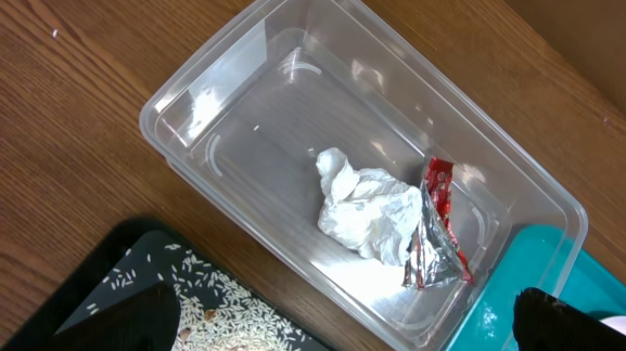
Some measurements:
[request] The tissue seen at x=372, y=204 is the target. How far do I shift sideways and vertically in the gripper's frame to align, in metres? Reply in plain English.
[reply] The in-plane displacement from the gripper axis to the tissue seen at x=372, y=204 amounts to 0.022 m right and 0.088 m down.
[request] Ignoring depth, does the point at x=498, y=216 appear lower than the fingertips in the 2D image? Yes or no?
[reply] No.
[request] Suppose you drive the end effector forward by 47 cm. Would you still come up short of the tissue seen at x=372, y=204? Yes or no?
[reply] No.
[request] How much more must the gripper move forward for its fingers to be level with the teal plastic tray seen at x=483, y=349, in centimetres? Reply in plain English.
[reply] Along the gripper's pointing direction, the teal plastic tray seen at x=483, y=349 lies ahead of the fingertips by 17.4 cm.
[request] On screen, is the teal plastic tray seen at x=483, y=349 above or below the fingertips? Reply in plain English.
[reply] In the picture, the teal plastic tray seen at x=483, y=349 is below the fingertips.
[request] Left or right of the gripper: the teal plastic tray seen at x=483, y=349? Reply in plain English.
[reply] With respect to the fingers, the teal plastic tray seen at x=483, y=349 is located on the right.
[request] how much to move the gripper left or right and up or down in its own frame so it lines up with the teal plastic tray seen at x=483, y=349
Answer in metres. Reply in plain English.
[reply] To center the teal plastic tray seen at x=483, y=349 on the tool axis, the gripper moves 0.139 m right and 0.244 m down.
